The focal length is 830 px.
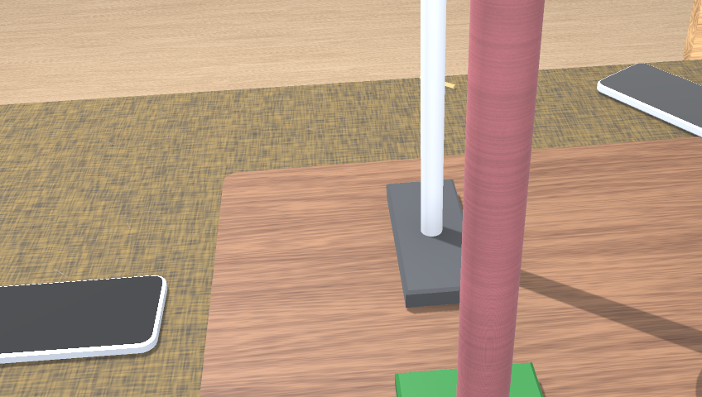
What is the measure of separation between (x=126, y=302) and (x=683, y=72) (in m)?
0.56

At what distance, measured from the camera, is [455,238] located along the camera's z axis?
1.896 feet

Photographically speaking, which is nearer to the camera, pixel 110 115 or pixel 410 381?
pixel 410 381

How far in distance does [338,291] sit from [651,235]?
229 millimetres

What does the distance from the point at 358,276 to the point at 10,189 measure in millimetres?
316

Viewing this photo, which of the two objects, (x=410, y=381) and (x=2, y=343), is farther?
(x=2, y=343)

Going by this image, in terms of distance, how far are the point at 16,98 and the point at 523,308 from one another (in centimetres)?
197.3

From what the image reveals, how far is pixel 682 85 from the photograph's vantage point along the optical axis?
0.76m

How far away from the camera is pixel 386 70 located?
223.0cm

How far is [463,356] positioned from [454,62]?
192.1 cm

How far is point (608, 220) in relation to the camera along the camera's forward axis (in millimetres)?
611

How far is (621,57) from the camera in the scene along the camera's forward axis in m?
2.23

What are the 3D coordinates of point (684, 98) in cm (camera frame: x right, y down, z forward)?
(29.6, -8.9, 73.7)

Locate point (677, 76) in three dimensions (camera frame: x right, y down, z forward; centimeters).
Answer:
(30.4, -11.4, 77.2)

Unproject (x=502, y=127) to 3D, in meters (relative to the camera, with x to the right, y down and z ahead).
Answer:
(0.058, -0.027, 0.316)

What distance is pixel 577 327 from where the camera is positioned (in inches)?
20.54

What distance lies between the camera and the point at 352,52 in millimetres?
2333

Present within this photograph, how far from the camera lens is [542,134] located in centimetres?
71.9

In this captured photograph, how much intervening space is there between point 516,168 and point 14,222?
0.46 metres

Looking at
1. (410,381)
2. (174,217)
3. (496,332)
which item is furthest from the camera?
(174,217)

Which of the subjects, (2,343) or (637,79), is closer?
(2,343)

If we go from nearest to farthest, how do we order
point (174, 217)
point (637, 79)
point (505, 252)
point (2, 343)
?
point (505, 252), point (2, 343), point (174, 217), point (637, 79)

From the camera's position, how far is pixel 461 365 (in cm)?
40.1
